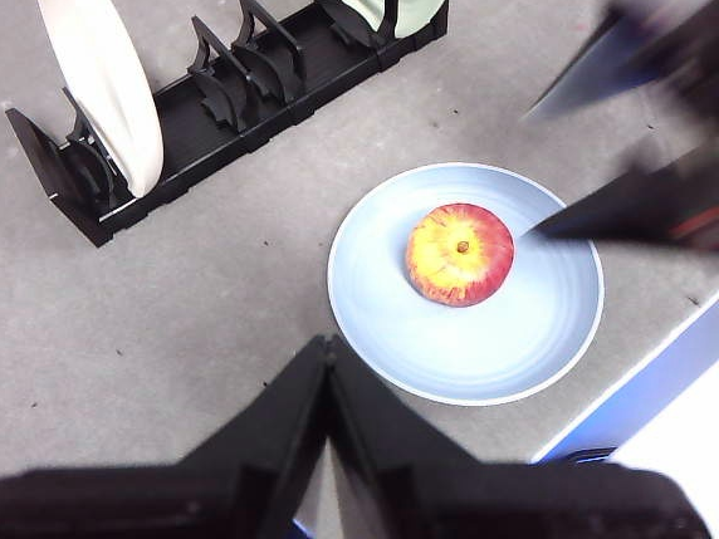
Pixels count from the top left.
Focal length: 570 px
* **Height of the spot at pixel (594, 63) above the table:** 0.21 metres
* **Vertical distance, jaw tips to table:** 0.30 metres
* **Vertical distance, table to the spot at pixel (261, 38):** 0.02 metres
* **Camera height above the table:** 0.42 metres
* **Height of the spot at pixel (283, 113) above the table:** 0.02 metres
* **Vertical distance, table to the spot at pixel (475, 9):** 0.00 metres
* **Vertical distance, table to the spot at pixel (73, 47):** 0.09 metres
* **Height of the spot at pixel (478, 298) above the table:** 0.02 metres
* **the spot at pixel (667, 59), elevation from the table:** 0.23 metres
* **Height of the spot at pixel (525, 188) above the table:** 0.02 metres
